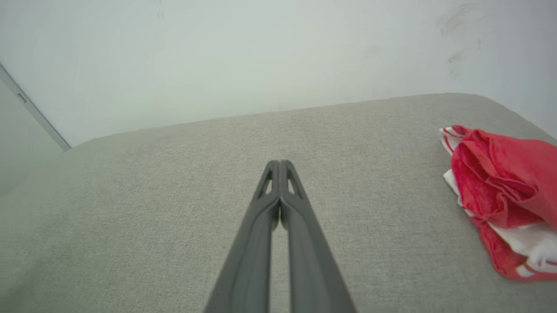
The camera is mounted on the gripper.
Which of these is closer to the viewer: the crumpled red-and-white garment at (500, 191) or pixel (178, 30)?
the crumpled red-and-white garment at (500, 191)
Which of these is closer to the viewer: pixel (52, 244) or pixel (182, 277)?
pixel (182, 277)
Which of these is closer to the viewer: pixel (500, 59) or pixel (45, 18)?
pixel (500, 59)
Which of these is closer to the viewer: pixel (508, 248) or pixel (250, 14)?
pixel (508, 248)
